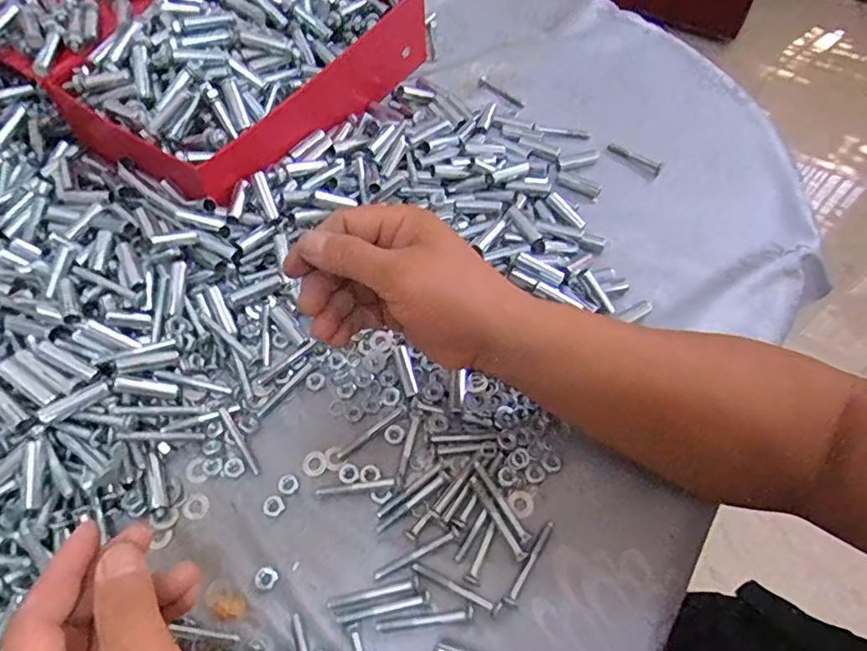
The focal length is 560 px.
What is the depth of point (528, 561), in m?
0.337
